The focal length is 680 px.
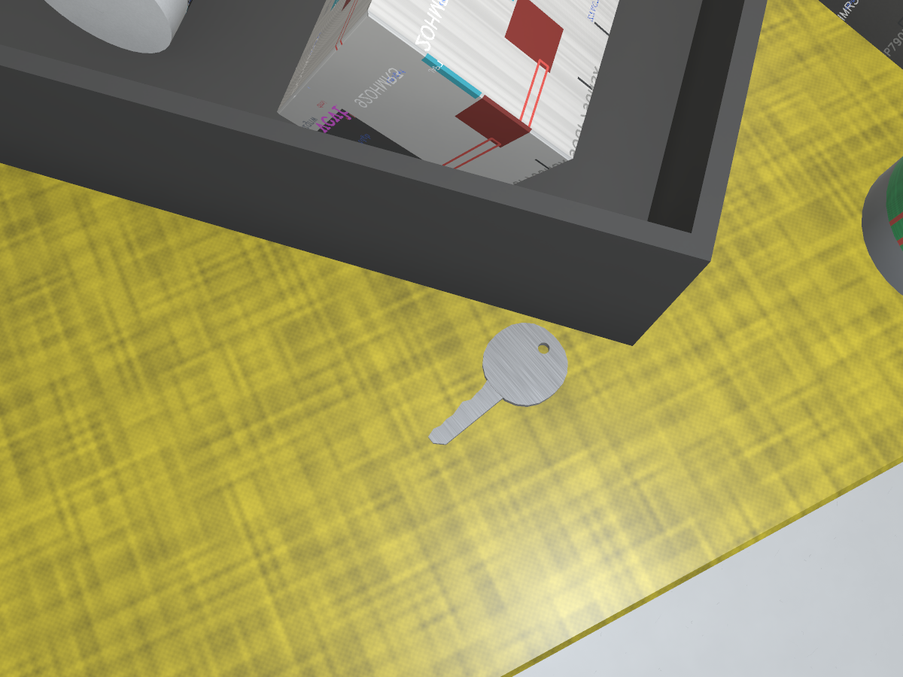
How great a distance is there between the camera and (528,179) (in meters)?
0.253

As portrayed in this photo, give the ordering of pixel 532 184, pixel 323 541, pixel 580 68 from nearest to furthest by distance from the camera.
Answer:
pixel 580 68 < pixel 323 541 < pixel 532 184

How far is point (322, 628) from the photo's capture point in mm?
212

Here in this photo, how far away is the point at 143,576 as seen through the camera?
8.51 inches

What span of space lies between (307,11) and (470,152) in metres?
0.122

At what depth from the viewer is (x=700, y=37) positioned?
0.823 feet

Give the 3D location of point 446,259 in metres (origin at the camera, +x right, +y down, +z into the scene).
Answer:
(-0.002, -0.025, 0.214)

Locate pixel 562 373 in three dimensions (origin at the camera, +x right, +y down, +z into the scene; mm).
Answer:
(38, 12, 231)

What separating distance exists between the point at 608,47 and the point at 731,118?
11.0cm

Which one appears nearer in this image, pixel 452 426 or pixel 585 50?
pixel 585 50

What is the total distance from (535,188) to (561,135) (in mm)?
61

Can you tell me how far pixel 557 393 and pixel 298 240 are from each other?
0.104 m

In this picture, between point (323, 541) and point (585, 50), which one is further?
point (323, 541)

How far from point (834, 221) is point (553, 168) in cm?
10.5

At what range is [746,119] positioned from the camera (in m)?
0.263

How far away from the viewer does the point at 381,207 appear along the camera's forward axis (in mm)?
194

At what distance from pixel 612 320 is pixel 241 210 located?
128mm

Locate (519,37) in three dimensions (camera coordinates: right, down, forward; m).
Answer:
(0.018, -0.081, 0.185)

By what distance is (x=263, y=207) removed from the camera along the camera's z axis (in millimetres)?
221

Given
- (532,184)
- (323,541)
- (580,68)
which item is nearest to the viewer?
(580,68)

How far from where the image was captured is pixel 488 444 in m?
0.228

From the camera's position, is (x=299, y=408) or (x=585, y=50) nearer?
(x=585, y=50)

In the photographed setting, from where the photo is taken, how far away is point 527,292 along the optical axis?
22.1 cm
